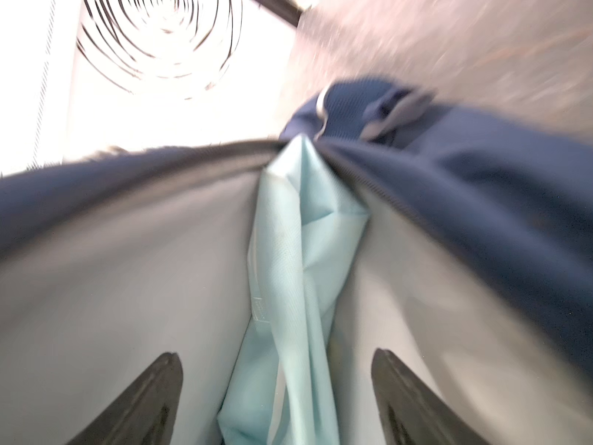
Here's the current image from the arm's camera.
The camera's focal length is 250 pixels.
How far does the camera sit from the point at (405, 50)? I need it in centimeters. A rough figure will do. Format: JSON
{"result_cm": 26}
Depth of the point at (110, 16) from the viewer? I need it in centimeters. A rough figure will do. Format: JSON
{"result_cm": 42}
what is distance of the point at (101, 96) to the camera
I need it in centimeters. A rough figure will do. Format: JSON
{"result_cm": 44}
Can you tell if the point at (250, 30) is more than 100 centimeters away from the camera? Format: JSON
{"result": false}
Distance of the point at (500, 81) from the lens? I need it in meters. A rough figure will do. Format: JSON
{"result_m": 0.18}
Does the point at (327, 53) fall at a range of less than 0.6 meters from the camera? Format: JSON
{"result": true}
